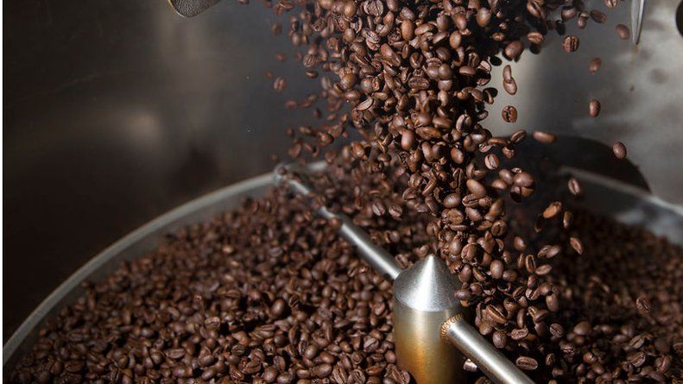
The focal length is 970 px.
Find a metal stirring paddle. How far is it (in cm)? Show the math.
Position in the image: (418, 306)
Edges: (286, 164), (496, 381)
Size in pixels = √((496 - 286)² + (381 - 164)²) = 302 px
True size ≈ 20.0 cm
Distance = focal length × true size / size in pixels = 970 × 20.0 / 302 = 64.2 cm
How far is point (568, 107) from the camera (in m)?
0.90
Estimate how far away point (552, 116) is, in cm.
90.6
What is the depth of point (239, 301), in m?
0.77
